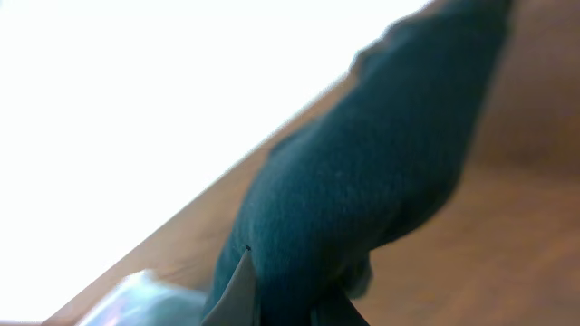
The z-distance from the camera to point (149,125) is 0.448 meters.
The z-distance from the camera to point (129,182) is 0.542 meters.
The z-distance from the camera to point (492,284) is 0.233 meters.
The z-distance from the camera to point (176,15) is 0.345 meters.
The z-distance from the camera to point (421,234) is 0.285 meters.
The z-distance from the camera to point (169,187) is 0.575 meters.
